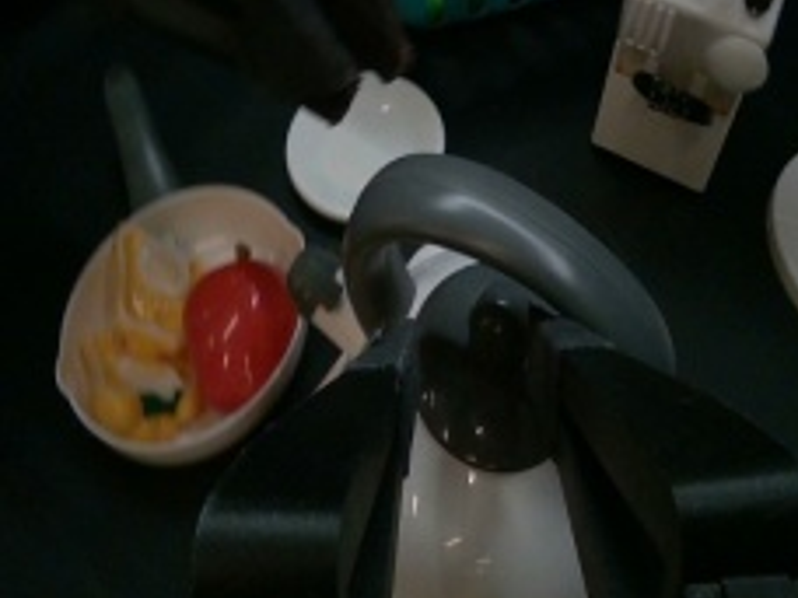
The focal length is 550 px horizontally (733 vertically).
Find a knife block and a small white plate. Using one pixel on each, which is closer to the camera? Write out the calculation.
Knife block: at (701, 50), depth ~ 27.8 cm
Small white plate: at (330, 166), depth ~ 35.9 cm
Compare the depths: 27.8 < 35.9
Closer: knife block
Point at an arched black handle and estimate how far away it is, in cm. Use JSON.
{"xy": [463, 204], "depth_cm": 13.6}
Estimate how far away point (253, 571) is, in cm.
7.0
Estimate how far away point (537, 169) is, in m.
0.368
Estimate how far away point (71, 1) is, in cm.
45.4
